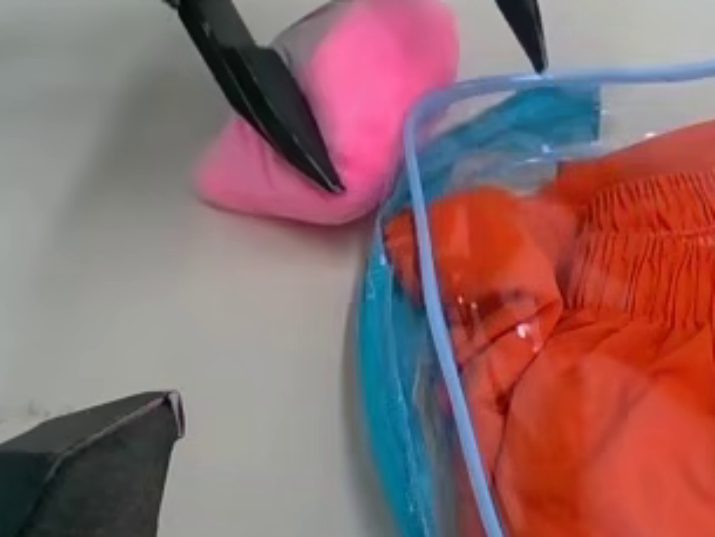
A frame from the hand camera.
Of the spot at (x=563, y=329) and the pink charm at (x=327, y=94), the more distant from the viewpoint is the pink charm at (x=327, y=94).
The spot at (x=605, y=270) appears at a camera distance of 26.6 centimeters.
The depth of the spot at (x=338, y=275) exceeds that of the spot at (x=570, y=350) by 6.1 centimeters.
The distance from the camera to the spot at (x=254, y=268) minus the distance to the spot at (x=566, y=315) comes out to 5.3 centimeters.
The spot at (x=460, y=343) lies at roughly 24.7 centimeters from the camera.
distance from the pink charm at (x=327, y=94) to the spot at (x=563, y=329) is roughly 10.5 centimeters
